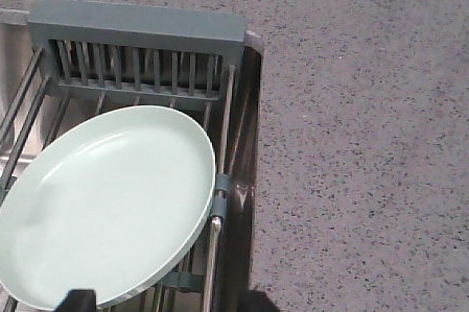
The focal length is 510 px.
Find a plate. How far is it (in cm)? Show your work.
Position in the image: (103, 212)
Endpoints: (10, 293), (202, 129)
Span in pixels = sqrt((202 - 10)^2 + (293 - 129)^2) = 253 px
Physical span ≈ 18.0 cm
Distance = focal length * physical span / span in pixels = 510 * 18.0 / 253 = 36.3 cm
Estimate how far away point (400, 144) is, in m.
0.371
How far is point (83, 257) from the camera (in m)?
0.367
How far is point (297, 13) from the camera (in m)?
0.470
